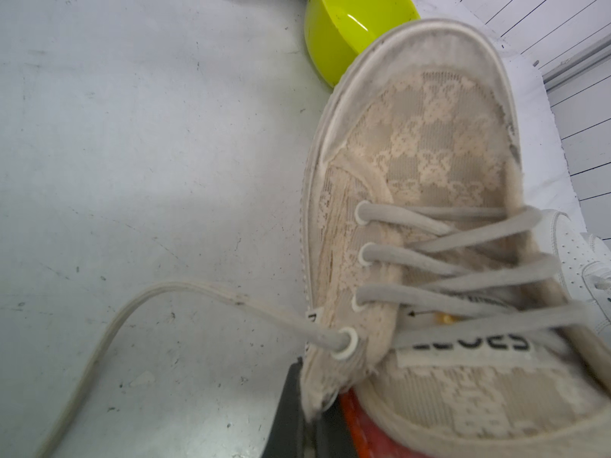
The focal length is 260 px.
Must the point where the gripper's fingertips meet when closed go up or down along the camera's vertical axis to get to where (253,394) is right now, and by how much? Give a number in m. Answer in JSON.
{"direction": "down", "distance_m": 0.033}

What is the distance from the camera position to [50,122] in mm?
119

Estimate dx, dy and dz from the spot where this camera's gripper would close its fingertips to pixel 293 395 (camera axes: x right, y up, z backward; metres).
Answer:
(-0.002, 0.004, 0.019)

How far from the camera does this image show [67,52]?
129 millimetres

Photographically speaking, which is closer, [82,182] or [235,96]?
[82,182]

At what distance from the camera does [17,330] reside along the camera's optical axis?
100 millimetres

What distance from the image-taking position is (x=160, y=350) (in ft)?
0.40

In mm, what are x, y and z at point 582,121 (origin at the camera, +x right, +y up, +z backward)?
(579, 211, -545)

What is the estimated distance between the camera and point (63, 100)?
0.405 feet

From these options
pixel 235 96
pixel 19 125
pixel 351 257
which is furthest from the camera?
pixel 235 96

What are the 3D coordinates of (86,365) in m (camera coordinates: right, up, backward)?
(-0.093, -0.054, -0.108)

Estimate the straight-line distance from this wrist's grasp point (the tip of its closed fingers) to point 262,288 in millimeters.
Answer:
65

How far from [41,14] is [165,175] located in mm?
92

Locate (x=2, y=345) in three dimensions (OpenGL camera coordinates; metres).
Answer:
(-0.117, -0.042, -0.097)

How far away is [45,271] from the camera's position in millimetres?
107

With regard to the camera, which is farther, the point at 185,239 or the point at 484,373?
the point at 185,239

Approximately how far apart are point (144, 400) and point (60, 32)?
6.88 inches

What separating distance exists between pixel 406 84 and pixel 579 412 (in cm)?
10.8

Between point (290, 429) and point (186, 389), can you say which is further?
point (186, 389)

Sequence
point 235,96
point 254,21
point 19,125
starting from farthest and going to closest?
point 254,21, point 235,96, point 19,125

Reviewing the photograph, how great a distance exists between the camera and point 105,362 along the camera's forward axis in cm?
11.1

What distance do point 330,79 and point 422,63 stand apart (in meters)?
0.11

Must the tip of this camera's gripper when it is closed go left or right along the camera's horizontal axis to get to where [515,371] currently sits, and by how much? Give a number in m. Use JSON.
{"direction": "right", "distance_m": 0.057}

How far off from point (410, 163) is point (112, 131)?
146 millimetres

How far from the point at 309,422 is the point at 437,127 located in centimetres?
10.8

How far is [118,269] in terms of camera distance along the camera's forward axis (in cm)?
12.0

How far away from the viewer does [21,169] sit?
111 millimetres
